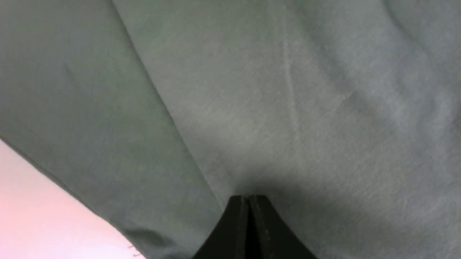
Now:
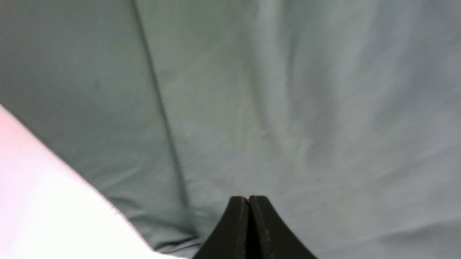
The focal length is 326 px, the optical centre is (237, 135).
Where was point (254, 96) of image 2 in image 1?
[310, 28]
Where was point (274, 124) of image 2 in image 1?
[363, 76]
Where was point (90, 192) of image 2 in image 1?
[102, 224]
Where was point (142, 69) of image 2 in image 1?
[114, 27]
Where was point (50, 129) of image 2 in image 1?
[35, 144]
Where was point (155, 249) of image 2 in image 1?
out of view
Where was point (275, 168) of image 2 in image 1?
[377, 163]
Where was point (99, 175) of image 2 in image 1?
[105, 199]
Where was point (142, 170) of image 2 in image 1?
[156, 188]
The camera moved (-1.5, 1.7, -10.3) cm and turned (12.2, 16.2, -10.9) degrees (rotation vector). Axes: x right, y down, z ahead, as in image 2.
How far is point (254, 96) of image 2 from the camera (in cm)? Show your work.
Match in image 1: (310, 28)
Lens distortion: small
With the camera's turn undone = (310, 28) rotated by (-12.2, -16.2, 10.9) degrees = (227, 109)
Shift in x = 227 − 254 = -27 px
Pixels from centre = 227 − 237 = -10 px
Depth = (focal length × move right − pixels from centre × move ahead) / shift = (326 × (-1.5) − (-10) × (-10.3)) / (-27) = (-489 − 103) / (-27) = -592 / (-27) = 21.9 cm
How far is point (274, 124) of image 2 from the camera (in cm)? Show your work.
Match in image 1: (363, 76)
Lens distortion: small
With the camera's turn undone = (363, 76) rotated by (-12.2, -16.2, 10.9) degrees = (266, 162)
Shift in y = 162 − 124 = 38 px
Pixels from centre = 162 − 135 = 27 px
Depth = (focal length × move down − pixels from centre × move ahead) / shift = (326 × 1.7 − 27 × (-10.3)) / 38 = (554.2 − (-278.1)) / 38 = 832.3 / 38 = 21.9 cm
